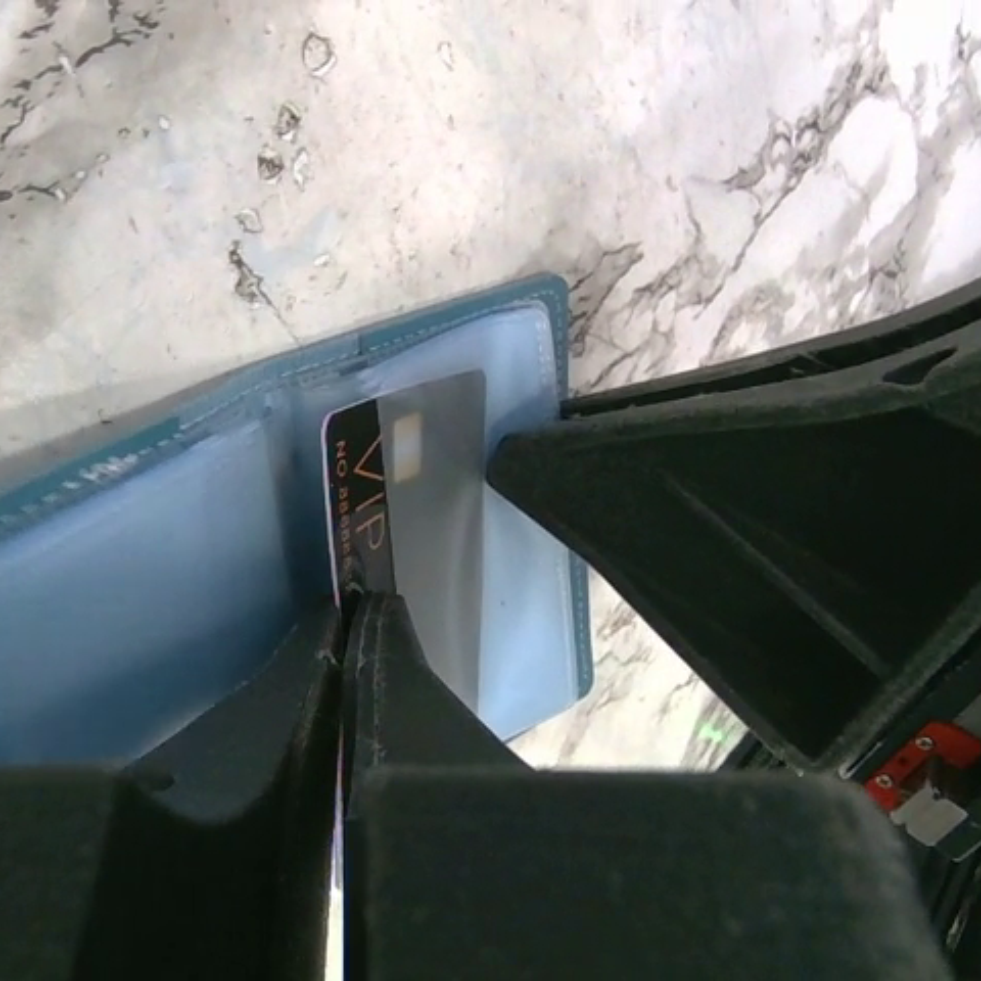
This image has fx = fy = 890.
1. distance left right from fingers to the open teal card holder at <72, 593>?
Maybe 3.8 centimeters to the left.
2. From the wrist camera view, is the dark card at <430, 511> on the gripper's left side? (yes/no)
No
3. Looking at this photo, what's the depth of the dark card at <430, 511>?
16.7 centimeters, roughly.
